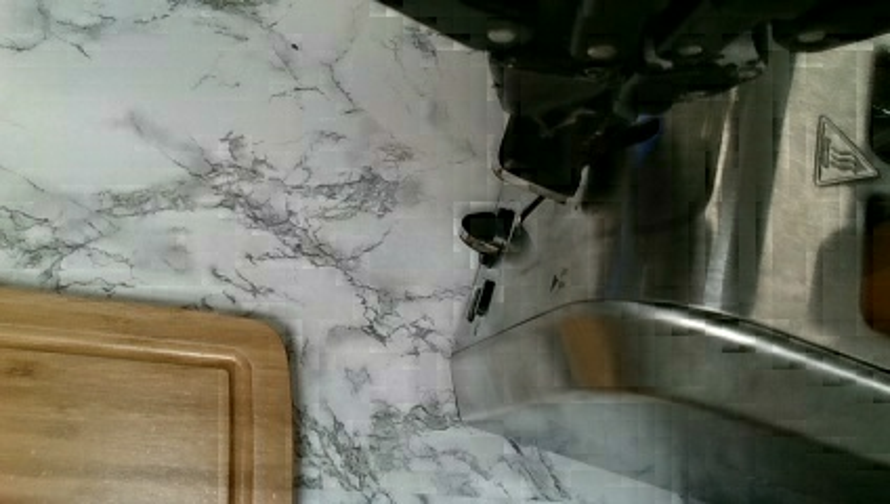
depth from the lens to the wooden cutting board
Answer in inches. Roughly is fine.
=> The depth is 11 in.
